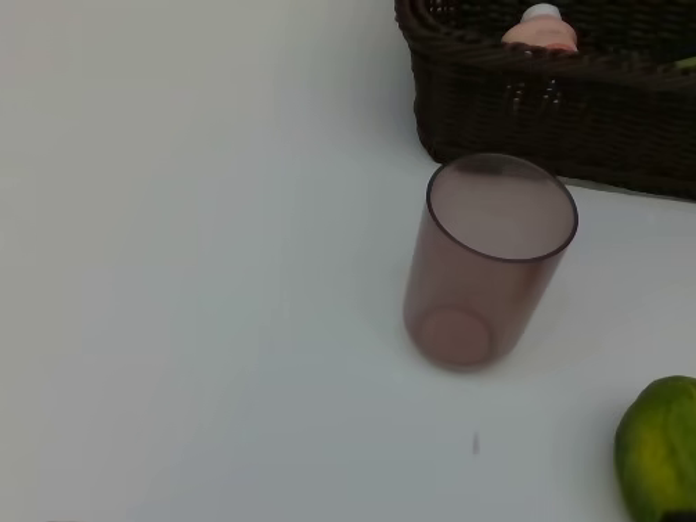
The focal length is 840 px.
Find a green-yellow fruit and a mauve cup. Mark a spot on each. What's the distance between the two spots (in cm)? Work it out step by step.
Green-yellow fruit: pixel (689, 449), depth ≈ 36.1 cm
Mauve cup: pixel (486, 265), depth ≈ 35.6 cm
Difference in the image plane ≈ 11.7 cm
Depth difference = 36.1 - 35.6 = 0.5 cm
Straight-line distance = √(difference in the image plane² + depth difference²) = √(11.7² + 0.5²) = 11.7 cm
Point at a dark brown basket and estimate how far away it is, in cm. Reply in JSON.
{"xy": [597, 112], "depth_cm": 47.4}
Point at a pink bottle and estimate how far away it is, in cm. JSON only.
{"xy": [541, 28], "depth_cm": 53.4}
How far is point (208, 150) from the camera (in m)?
0.51
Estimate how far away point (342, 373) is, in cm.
42.8
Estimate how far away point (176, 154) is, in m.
0.51
